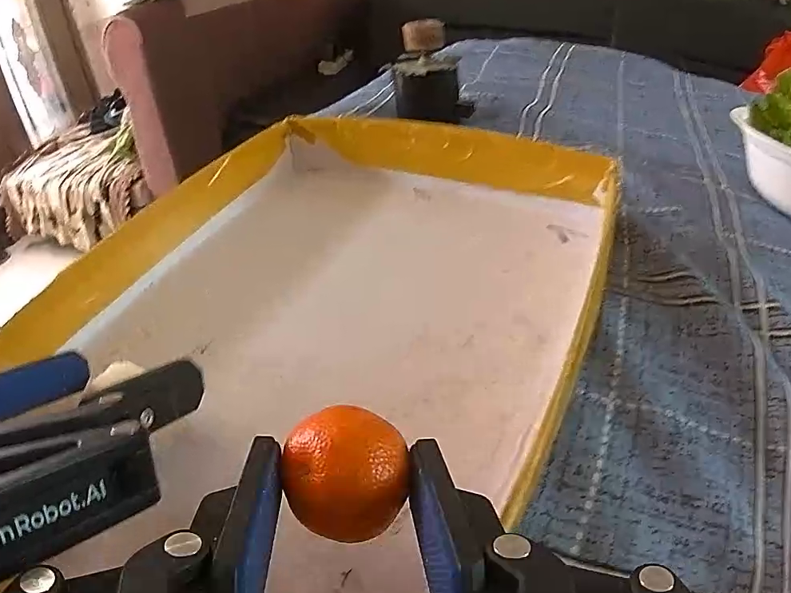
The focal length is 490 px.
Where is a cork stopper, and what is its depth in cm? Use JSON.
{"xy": [423, 37], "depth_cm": 35.4}
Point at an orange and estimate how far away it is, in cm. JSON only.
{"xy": [343, 466], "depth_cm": 10.6}
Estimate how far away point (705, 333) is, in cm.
17.6
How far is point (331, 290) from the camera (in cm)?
24.3
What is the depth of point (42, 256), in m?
2.05
